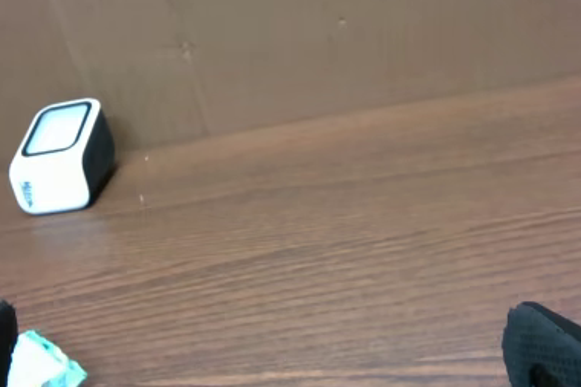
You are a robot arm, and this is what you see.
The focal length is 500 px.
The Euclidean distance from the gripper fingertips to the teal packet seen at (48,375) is 27.2 cm.
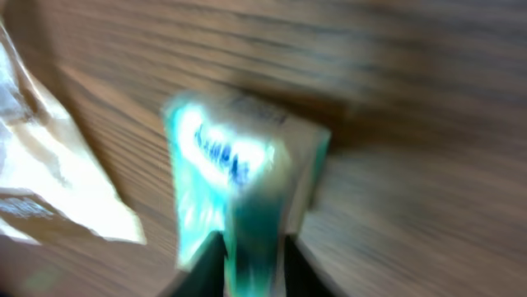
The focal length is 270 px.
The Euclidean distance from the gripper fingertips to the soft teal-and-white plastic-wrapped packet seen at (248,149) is 3.5 cm.
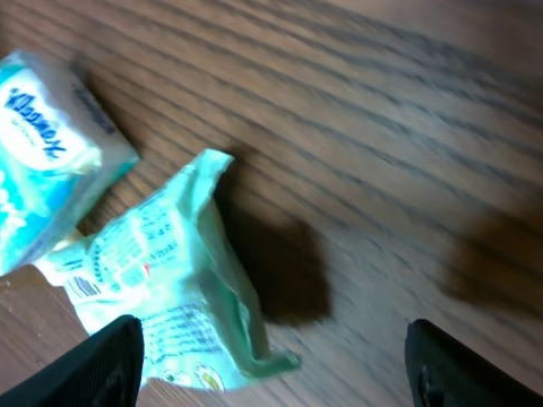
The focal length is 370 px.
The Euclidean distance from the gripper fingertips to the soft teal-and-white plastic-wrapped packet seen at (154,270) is 5.1 cm.
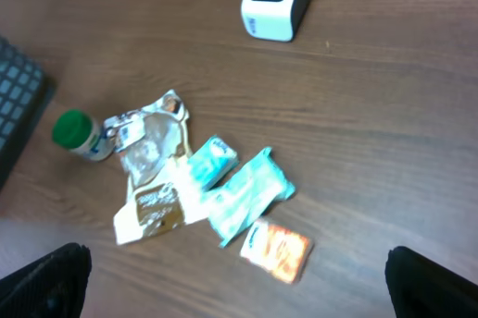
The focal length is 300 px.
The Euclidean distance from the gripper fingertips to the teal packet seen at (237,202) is 30.8 cm.
